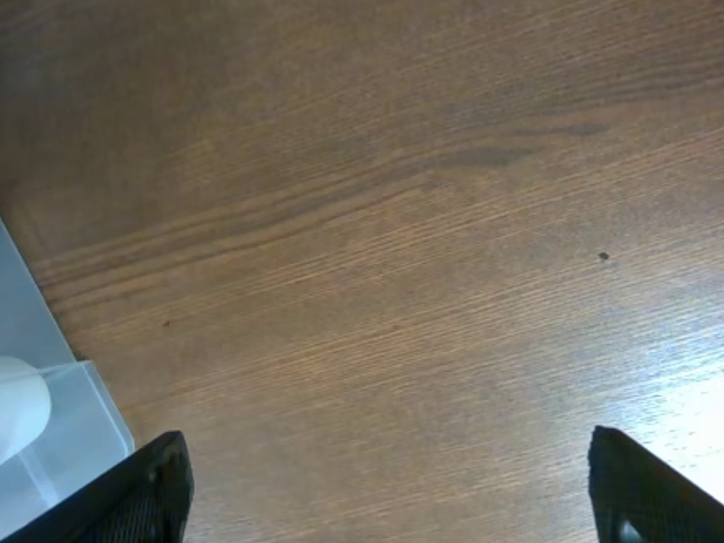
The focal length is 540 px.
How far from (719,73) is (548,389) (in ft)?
0.65

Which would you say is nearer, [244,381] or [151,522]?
[151,522]

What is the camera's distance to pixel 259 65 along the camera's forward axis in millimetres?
318

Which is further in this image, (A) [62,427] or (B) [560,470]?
(A) [62,427]

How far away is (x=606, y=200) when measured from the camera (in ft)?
0.98

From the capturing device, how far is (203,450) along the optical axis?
34.0 cm

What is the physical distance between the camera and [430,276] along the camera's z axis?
314mm

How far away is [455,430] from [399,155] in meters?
0.17

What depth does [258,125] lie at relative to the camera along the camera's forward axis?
32.1cm

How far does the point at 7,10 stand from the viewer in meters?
0.34

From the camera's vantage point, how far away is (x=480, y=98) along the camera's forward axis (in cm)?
30.3

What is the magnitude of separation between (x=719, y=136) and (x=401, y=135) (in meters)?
0.18

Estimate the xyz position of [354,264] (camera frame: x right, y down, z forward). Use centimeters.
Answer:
(-0.4, -0.4, 31.9)

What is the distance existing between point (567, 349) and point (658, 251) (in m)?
0.07

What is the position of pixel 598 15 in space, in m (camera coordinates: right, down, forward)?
(0.132, -0.142, 0.292)

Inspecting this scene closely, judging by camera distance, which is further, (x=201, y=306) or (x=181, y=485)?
(x=201, y=306)

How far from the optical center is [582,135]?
298 mm

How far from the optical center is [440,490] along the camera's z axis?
1.059ft

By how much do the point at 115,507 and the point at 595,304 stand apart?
0.935ft

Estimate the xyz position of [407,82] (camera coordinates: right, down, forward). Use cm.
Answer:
(2.6, -10.9, 30.8)

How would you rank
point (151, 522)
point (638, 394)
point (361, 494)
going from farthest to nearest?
point (361, 494) > point (638, 394) > point (151, 522)

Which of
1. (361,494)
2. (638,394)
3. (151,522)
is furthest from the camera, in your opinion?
(361,494)

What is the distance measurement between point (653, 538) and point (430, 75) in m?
0.28
